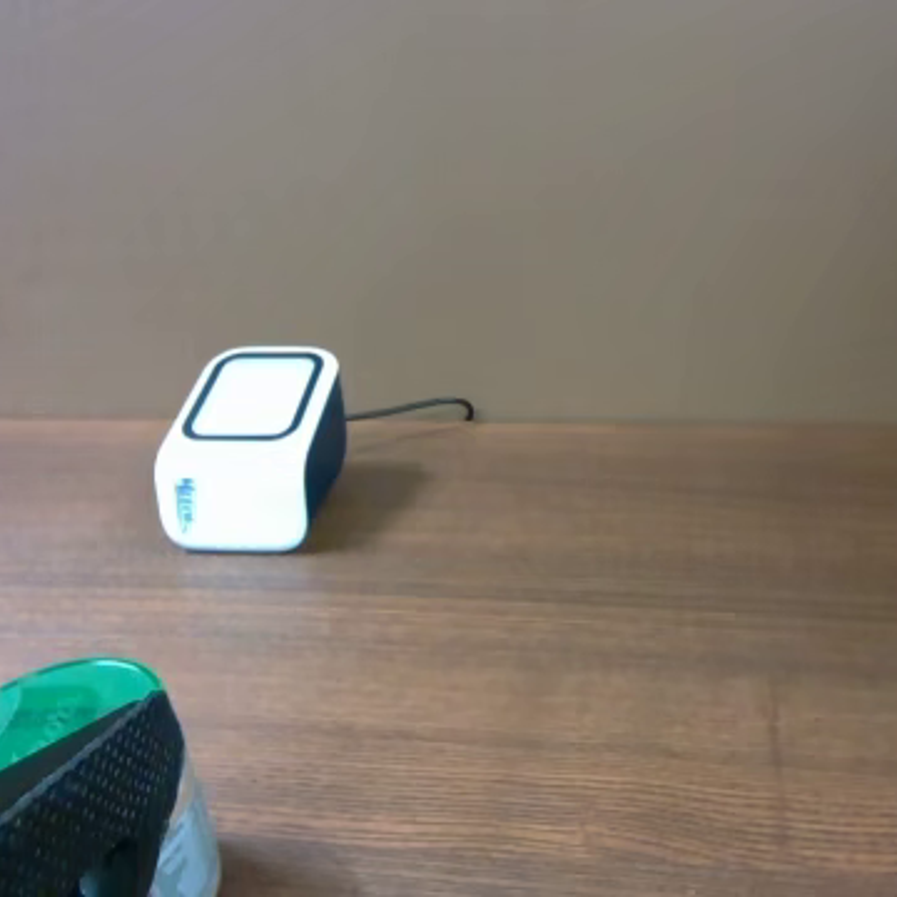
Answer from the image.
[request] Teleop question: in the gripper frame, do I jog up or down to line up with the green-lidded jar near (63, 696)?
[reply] Down
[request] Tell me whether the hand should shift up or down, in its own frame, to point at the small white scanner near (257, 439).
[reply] Down
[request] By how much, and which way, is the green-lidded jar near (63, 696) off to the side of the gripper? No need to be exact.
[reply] Left by 16 centimetres
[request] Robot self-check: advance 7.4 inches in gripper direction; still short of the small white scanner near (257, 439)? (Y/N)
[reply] Y
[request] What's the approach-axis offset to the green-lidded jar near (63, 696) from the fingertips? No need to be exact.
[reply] 12 centimetres
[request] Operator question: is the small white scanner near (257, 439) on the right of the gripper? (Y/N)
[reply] N
